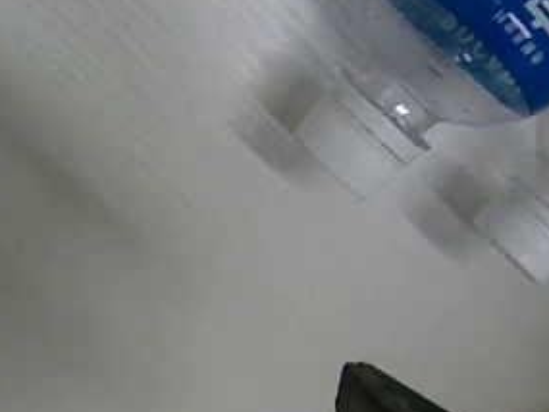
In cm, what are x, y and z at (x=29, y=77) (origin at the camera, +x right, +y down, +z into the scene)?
(-7.4, -3.9, 22.4)

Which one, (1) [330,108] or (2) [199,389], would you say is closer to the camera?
(1) [330,108]

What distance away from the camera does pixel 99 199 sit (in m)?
0.243

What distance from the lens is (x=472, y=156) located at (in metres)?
0.267

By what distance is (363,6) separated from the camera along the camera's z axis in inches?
9.44

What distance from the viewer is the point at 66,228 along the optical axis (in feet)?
0.801

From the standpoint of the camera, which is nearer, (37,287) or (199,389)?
(37,287)

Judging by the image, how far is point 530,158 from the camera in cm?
27.2

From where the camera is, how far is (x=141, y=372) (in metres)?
0.271

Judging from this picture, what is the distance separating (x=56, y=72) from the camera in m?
0.226

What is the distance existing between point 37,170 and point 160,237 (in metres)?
0.047

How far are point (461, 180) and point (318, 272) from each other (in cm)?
5.6

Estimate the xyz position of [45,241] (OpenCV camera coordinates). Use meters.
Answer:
(-0.076, 0.012, 0.244)

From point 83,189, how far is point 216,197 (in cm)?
4.4

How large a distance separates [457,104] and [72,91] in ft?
0.361

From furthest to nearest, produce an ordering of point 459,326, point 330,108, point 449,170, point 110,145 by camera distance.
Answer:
point 459,326 > point 449,170 > point 110,145 > point 330,108

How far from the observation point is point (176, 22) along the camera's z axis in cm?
22.9

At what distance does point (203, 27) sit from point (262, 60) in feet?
0.069

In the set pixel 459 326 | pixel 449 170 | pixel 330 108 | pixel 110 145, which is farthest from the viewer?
pixel 459 326

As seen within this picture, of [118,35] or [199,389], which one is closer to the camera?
[118,35]

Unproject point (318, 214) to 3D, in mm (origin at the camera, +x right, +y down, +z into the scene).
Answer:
(14, 3, 262)

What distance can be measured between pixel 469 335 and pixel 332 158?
0.120m

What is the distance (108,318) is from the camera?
0.853ft
